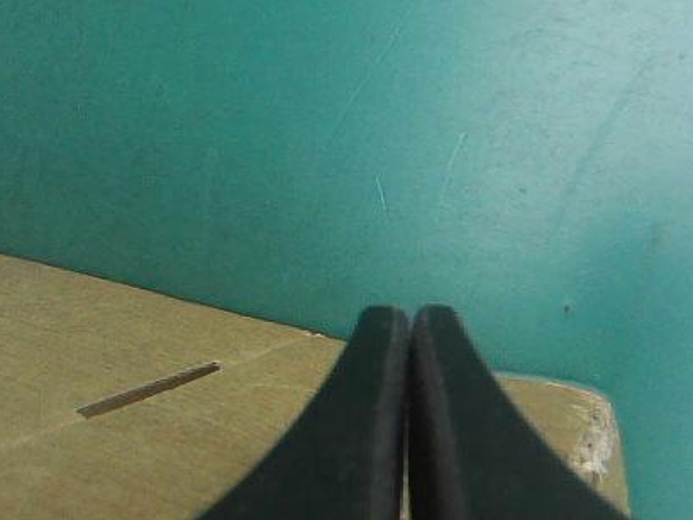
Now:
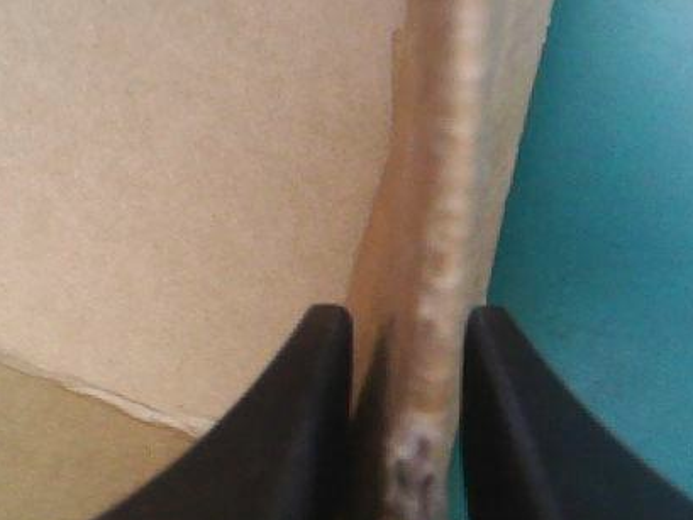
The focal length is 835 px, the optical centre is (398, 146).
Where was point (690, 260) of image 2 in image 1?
[367, 211]
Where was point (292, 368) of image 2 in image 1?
on the gripper
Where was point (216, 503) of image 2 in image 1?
on the gripper
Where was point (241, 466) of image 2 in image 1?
on the gripper
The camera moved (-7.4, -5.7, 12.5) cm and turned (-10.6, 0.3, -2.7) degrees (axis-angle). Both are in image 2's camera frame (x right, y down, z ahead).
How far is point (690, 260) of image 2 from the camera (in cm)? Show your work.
Same point in image 1: (367, 211)
Lens distortion: small
Corrected for the turn = (367, 211) rotated by (10.6, -0.3, 2.7) degrees = (363, 54)
Shift in x = 363 − 690 = -327 px
Pixels from centre = 363 − 398 = -35 px
Depth = (focal length × move right − pixels from centre × move ahead) / shift = (835 × (-7.4) − (-35) × 12.5) / (-327) = (-6179 − (-437.5)) / (-327) = -5741.5 / (-327) = 17.6 cm
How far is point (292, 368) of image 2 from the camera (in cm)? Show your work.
Same point in image 1: it moves with the camera, so can't triangulate
Estimated depth ≈ 9.7 cm
